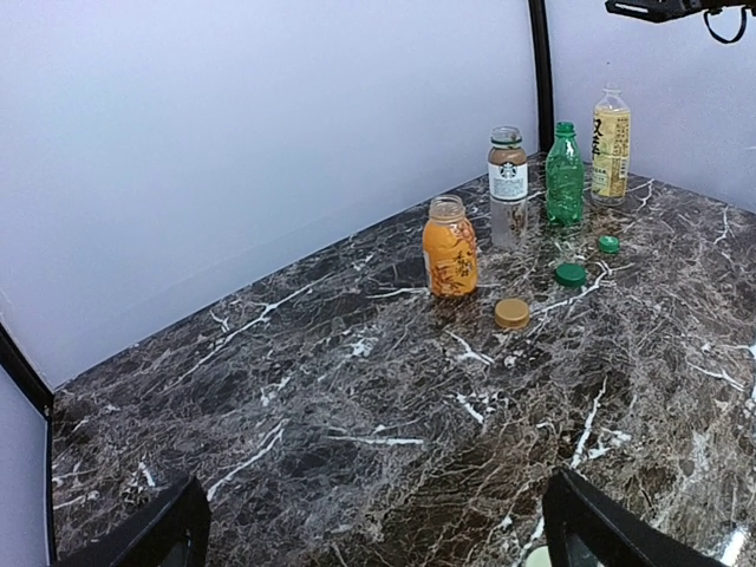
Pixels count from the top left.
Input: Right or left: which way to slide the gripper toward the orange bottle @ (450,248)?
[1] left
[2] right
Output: [2] right
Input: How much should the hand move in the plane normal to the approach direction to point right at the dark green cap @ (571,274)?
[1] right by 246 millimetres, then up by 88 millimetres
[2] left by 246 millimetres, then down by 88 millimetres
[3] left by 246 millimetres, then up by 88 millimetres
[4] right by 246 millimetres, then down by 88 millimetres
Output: [4] right by 246 millimetres, then down by 88 millimetres
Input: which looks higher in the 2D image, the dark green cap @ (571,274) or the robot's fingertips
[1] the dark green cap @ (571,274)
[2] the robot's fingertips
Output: [1] the dark green cap @ (571,274)
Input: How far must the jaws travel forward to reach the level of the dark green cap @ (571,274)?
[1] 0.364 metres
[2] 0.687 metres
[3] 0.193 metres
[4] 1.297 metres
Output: [1] 0.364 metres
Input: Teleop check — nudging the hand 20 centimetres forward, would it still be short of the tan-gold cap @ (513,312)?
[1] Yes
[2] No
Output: [1] Yes
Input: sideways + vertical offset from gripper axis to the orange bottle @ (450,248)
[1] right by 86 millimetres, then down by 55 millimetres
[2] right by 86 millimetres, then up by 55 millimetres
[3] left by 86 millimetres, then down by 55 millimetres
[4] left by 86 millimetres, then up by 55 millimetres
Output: [1] right by 86 millimetres, then down by 55 millimetres
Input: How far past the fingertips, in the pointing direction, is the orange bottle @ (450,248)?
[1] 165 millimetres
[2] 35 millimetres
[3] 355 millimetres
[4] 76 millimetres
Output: [3] 355 millimetres
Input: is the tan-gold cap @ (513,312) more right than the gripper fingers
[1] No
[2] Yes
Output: [2] Yes
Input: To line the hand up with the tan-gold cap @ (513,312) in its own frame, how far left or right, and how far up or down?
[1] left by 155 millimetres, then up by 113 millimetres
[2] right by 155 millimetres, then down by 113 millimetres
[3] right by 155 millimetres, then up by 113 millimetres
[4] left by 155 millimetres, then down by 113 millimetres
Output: [2] right by 155 millimetres, then down by 113 millimetres
